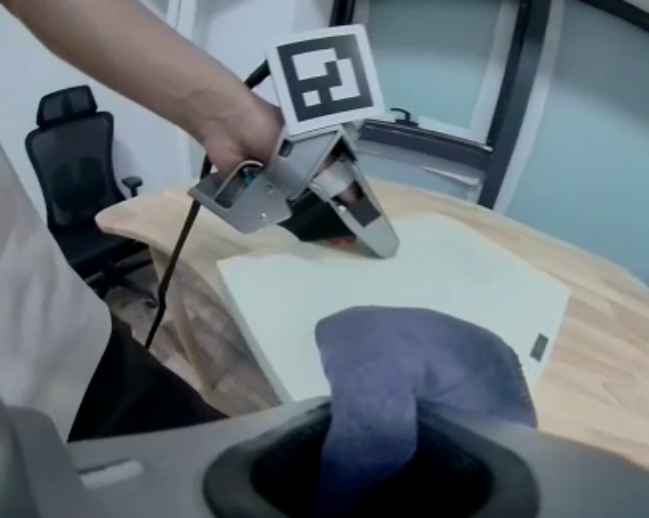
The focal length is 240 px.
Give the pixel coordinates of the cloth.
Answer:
[415,368]

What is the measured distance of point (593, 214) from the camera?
0.66 meters

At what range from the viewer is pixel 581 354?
0.582 ft

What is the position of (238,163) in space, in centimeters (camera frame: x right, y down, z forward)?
(-6.5, -7.1, 17.6)

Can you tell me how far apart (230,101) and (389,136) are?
1.11m

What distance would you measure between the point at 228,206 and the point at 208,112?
0.07 metres

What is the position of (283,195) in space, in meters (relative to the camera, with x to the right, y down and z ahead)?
(-0.031, -0.047, 0.182)

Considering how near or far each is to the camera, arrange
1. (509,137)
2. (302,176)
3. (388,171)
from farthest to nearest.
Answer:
(388,171) → (509,137) → (302,176)

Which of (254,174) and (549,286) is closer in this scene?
(254,174)

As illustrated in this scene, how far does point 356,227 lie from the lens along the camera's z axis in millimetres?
199

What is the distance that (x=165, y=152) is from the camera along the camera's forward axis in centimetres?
145.1

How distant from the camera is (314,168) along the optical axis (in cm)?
15.5

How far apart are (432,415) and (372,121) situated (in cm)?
129.3

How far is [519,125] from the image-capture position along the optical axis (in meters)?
0.69

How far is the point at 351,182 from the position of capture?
0.18 metres

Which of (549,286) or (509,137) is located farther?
(509,137)

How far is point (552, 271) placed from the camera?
352 millimetres

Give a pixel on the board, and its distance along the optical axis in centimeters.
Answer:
[409,287], 19.4 centimeters

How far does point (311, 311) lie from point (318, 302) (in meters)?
0.01
